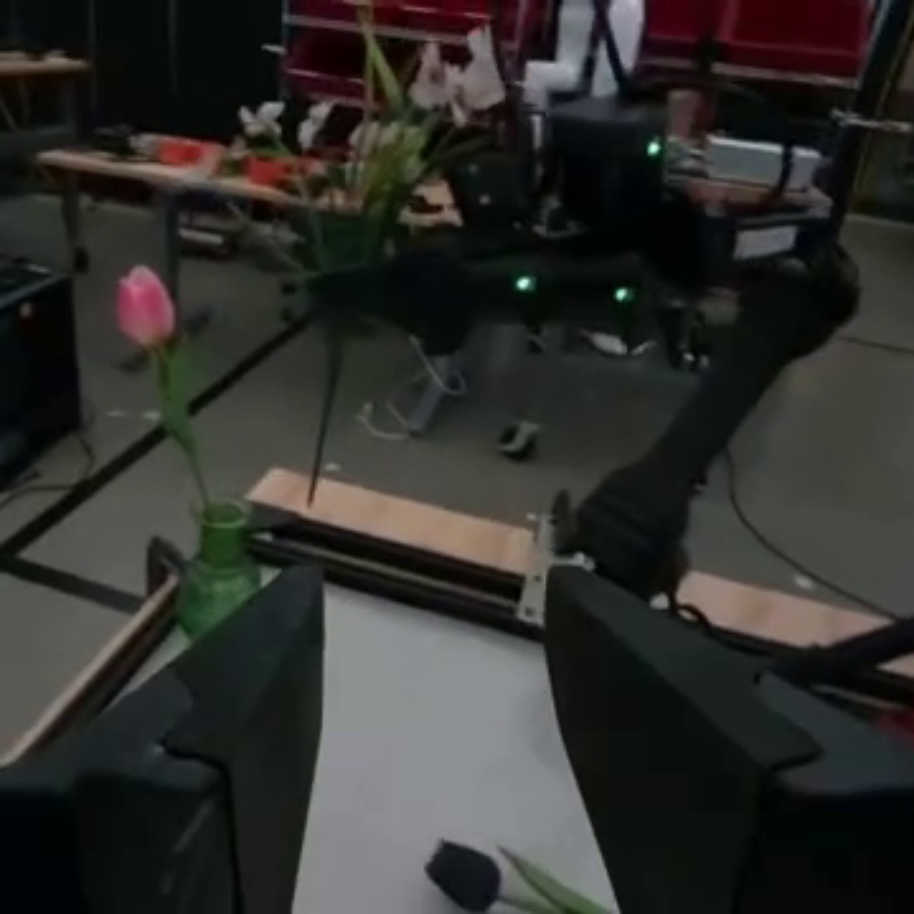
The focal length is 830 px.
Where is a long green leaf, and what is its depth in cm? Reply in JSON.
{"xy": [534, 872], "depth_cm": 54.5}
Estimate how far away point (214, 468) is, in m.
2.665
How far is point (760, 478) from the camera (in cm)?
296.1
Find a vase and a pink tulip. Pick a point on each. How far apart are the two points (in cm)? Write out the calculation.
Vase: pixel (219, 575), depth ~ 65.3 cm
Pink tulip: pixel (145, 313), depth ~ 51.1 cm
Difference in the image plane ~ 18.3 cm
Depth difference = 65.3 - 51.1 = 14.2 cm
Distance = sqrt(difference in the image plane**2 + depth difference**2) = sqrt(18.3**2 + 14.2**2) = 23.2 cm
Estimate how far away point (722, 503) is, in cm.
276.9
